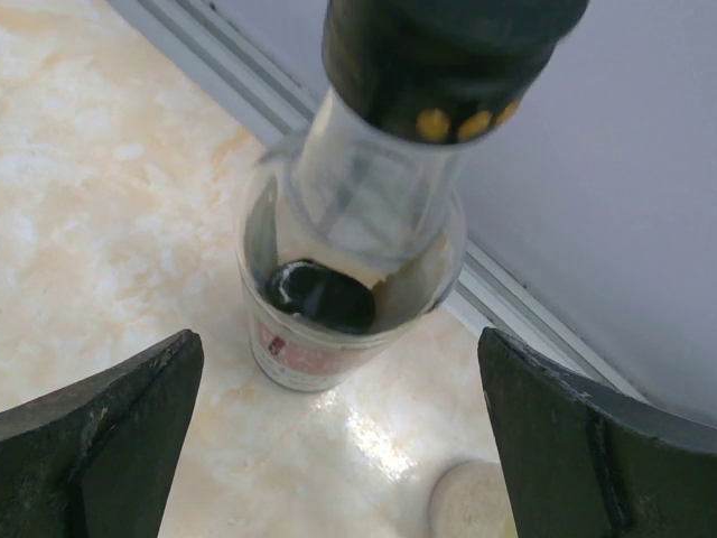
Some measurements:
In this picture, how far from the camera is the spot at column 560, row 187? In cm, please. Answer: around 29 cm
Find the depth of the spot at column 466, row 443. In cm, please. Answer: around 29 cm
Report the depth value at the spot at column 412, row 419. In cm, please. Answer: around 28 cm
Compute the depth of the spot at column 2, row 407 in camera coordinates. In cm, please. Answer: around 25 cm
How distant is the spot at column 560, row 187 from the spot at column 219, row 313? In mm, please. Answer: around 216 mm
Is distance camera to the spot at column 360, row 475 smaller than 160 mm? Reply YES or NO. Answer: NO
